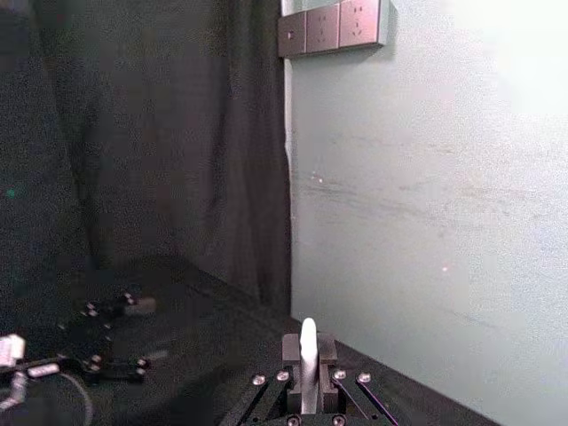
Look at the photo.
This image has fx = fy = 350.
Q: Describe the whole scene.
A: A gripper at the bottom edge holds a white, rounded object over a dark surface. Black fabric hangs on the left, and a pale wall with a row of socket panels is on the right. Another dark mechanical device with a cable sits at the lower left.
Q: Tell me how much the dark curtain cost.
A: The photo can't show its price.
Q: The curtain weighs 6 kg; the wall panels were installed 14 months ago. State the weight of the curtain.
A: 6 kg.
Q: Which sits further from the lens, the point at (x=193, y=224) or the point at (x=307, y=342)?
A: The point at (x=193, y=224) is the farther one.
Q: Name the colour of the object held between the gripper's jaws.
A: White.
